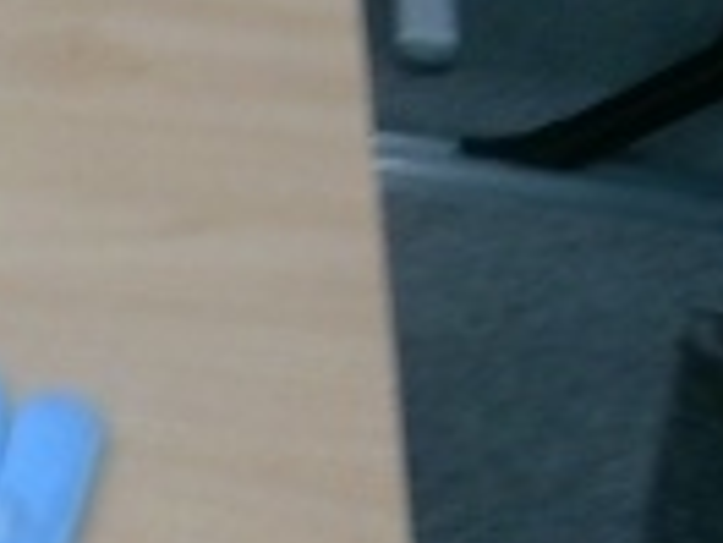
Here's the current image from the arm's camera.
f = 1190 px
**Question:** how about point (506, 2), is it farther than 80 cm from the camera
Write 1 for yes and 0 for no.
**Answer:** 1

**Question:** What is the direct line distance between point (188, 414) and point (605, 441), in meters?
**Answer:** Around 0.87 m

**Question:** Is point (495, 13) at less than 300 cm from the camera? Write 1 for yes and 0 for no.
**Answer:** 1

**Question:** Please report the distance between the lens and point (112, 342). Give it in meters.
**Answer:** Around 0.25 m

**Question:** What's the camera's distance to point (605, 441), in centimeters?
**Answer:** Around 107 cm

